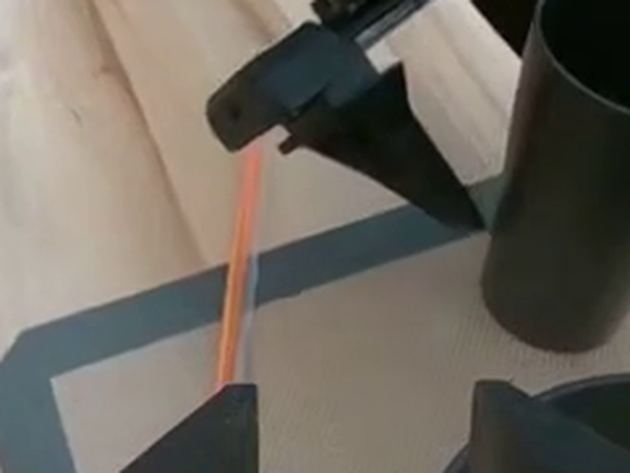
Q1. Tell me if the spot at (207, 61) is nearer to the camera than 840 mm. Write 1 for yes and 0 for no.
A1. 1

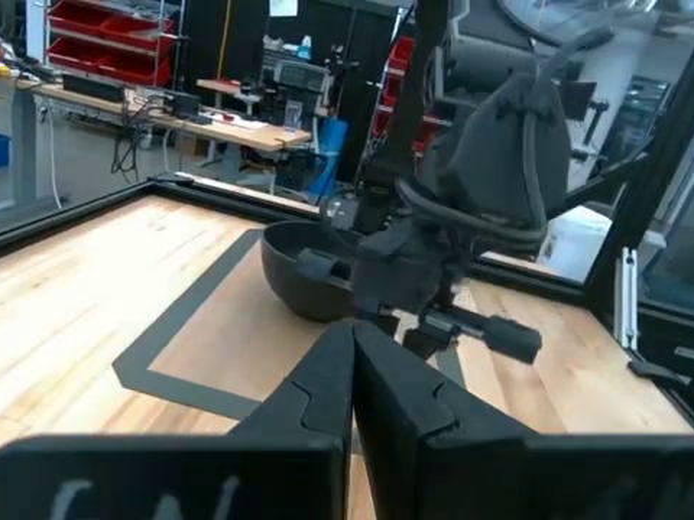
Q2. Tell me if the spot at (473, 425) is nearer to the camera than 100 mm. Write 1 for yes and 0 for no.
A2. 1

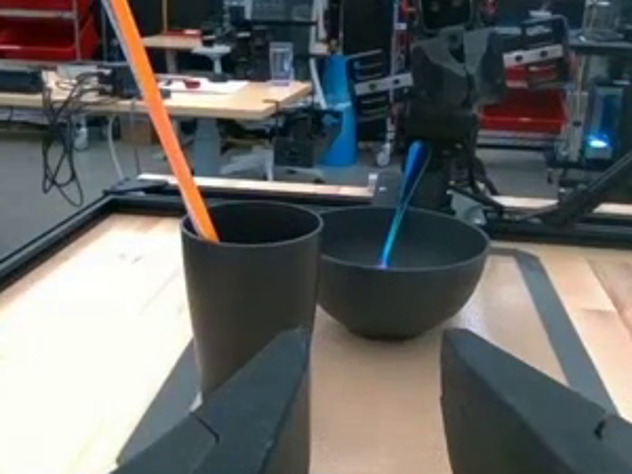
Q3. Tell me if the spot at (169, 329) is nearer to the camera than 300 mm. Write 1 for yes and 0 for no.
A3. 0

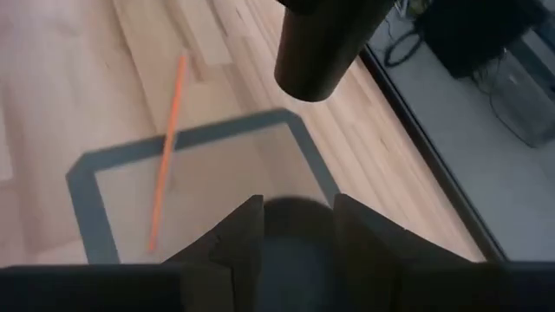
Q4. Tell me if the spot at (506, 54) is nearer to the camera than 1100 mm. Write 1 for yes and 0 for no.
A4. 0

